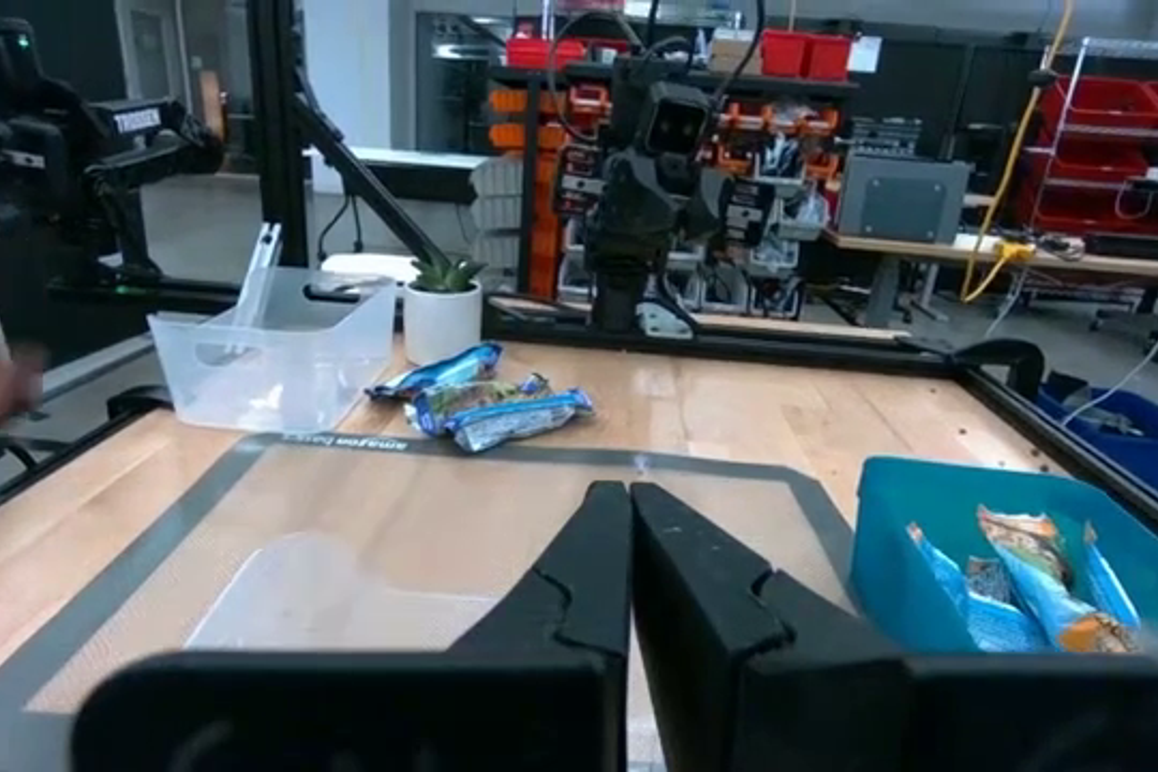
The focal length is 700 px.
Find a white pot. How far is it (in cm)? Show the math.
Position in the image: (440, 314)
Opposite edges: (406, 326), (481, 323)
Size in the image = √((481 − 406)² + (326 − 323)²) = 75 px
Physical size ≈ 7.2 cm
Distance from the camera = focal length × physical size ÷ size in the image = 700 × 7.2 ÷ 75 = 67.2 cm
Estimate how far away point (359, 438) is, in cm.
52.9
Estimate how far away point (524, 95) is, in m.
2.58
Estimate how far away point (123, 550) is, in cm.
38.6
